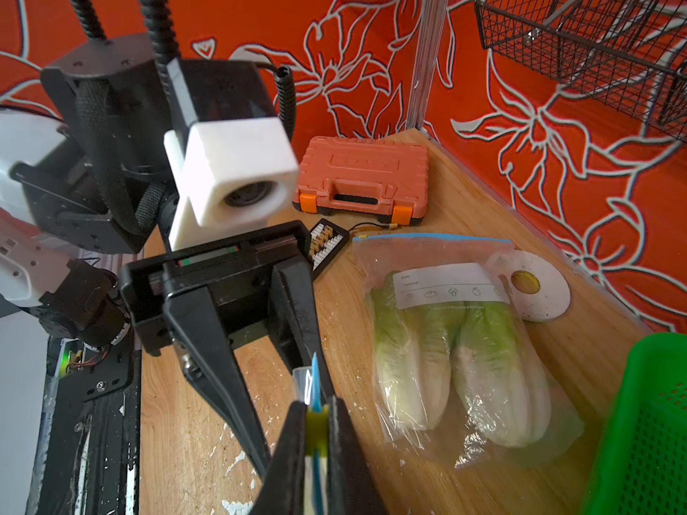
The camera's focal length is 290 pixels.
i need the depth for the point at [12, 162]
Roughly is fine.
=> ~17 centimetres
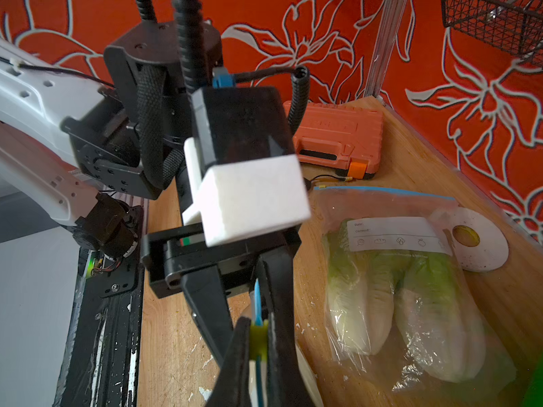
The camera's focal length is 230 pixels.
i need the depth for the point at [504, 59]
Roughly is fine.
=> ~43 centimetres
